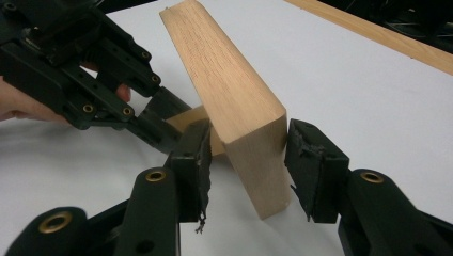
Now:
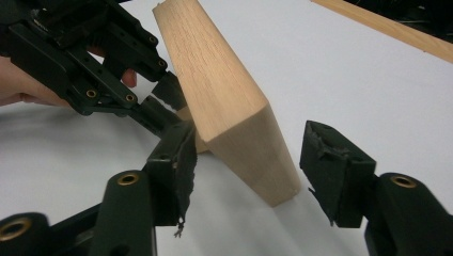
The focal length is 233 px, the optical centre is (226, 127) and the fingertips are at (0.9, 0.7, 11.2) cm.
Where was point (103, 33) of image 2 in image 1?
[95, 48]
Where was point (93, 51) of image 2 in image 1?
[87, 66]
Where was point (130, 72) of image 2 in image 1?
[124, 87]
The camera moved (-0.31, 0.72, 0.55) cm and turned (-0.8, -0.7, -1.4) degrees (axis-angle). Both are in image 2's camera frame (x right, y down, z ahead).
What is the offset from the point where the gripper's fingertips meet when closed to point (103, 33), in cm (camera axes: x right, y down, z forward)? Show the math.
Match in image 1: (95, 48)
Lens distortion: small
With the camera's turn undone = (95, 48) rotated by (0.8, 0.7, 1.4) degrees = (100, 42)
Disparity in y = 42 - 33 = 9 px, too small to triangulate
Depth: about 16.4 cm
Right of the camera = (x - centre x) * depth / focal length = (103 - 226) * 16.4 / 233 = -8.7 cm
Down from the camera = (y - centre y) * depth / focal length = (33 - 127) * 16.4 / 233 = -6.6 cm
Offset = (right, down, depth) - fingertips = (-8.7, -6.6, 16.4) - (0.9, 0.7, 11.2) = (-9.6, -7.3, 5.2) cm
If I closed now, would that point be between the fingertips? no
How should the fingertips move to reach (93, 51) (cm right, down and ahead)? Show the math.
Match in image 1: (87, 66)
Lens distortion: small
With the camera's turn undone = (87, 66) rotated by (0.8, 0.7, 1.4) degrees = (92, 60)
Disparity in y = 60 - 51 = 9 px, too small to triangulate
Depth: about 17.8 cm
Right of the camera = (x - centre x) * depth / focal length = (93 - 226) * 17.8 / 233 = -10.2 cm
Down from the camera = (y - centre y) * depth / focal length = (51 - 127) * 17.8 / 233 = -5.8 cm
Offset = (right, down, depth) - fingertips = (-10.2, -5.8, 17.8) - (0.9, 0.7, 11.2) = (-11.1, -6.5, 6.6) cm
If I closed now, would that point be between the fingertips? no
